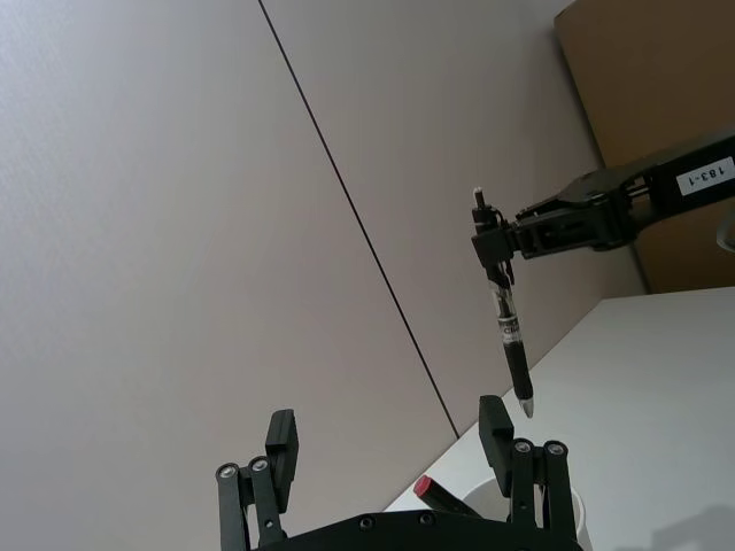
### Now determine: the spot at (702, 436) or the pen at (510, 344), which is farther from the camera?
the spot at (702, 436)

### Tell me the distance from the viewpoint to the spot at (411, 253).
approximately 0.600m

### Which of the spot at (77, 237) and the spot at (386, 251) is at the front, depth-wise?
the spot at (77, 237)

### Depth of the spot at (410, 140) from the viewer?
approximately 0.627m

### How far into the scene is the spot at (377, 488), counting from the camera?
approximately 0.518m

### Report the depth value at the spot at (106, 404).
approximately 0.386m

